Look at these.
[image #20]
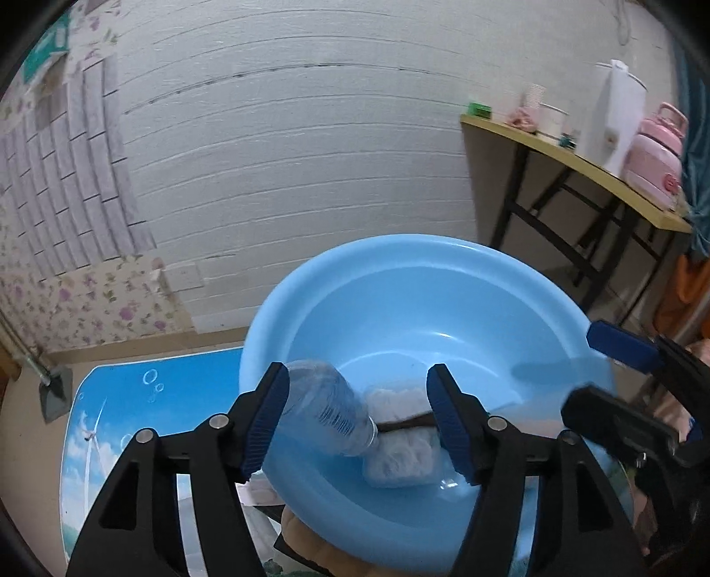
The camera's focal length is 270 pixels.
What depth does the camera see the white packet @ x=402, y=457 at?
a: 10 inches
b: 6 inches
b: 6 inches
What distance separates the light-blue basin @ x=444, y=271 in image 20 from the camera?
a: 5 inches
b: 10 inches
b: 10 inches
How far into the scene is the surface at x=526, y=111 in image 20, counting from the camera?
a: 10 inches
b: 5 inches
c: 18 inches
c: 18 inches
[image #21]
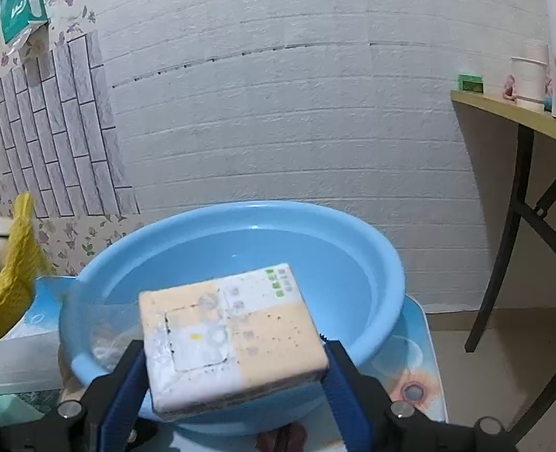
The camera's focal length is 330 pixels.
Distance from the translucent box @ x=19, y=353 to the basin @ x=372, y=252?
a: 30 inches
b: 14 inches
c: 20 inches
b: 14 inches
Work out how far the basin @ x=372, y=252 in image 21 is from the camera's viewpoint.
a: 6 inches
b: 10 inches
b: 10 inches
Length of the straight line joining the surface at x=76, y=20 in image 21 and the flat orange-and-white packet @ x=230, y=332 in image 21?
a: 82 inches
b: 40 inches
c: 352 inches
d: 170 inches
b: 40 inches
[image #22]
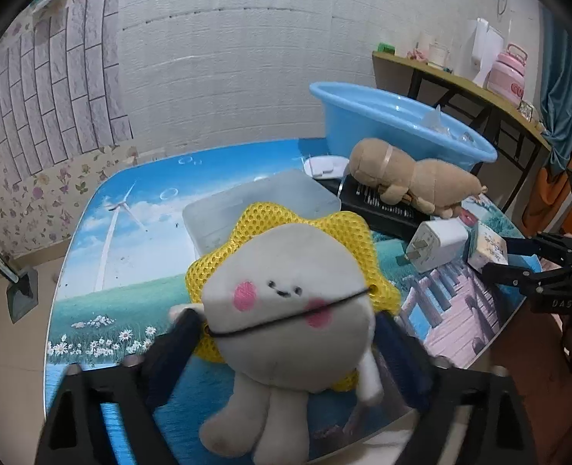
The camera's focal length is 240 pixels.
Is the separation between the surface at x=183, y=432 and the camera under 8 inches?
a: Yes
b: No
a: Yes
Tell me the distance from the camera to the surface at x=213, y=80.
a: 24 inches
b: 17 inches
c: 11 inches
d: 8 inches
a: 24 inches
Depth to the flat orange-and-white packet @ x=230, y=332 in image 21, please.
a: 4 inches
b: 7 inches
a: 4 inches
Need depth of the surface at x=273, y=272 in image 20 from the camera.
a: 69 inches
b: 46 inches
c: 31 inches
c: 31 inches
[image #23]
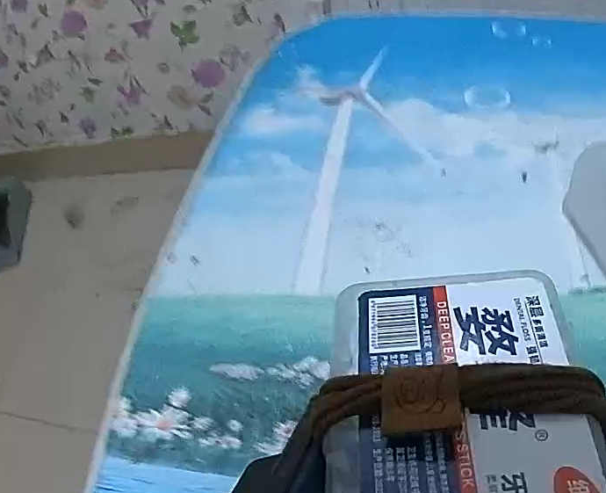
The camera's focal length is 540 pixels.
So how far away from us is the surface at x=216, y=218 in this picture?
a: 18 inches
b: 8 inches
b: 8 inches
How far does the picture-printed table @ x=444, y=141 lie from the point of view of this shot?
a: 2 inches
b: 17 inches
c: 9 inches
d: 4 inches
c: 9 inches
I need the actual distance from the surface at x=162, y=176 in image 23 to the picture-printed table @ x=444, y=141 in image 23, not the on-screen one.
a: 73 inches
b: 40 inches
b: 40 inches
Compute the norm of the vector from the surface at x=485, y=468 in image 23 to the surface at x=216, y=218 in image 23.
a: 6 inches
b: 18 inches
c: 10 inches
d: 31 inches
a: 6 inches
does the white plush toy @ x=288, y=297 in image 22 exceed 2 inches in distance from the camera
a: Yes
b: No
a: Yes
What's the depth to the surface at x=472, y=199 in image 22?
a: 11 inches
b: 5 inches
a: 11 inches
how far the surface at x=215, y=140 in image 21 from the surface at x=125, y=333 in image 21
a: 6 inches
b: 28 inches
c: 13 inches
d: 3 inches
b: 28 inches
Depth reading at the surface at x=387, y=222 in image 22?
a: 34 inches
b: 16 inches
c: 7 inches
c: 7 inches
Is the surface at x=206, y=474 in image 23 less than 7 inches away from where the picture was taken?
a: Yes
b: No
a: Yes
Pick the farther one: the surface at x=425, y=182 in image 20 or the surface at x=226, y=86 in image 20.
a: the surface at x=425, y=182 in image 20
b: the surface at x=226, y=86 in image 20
a: the surface at x=425, y=182 in image 20
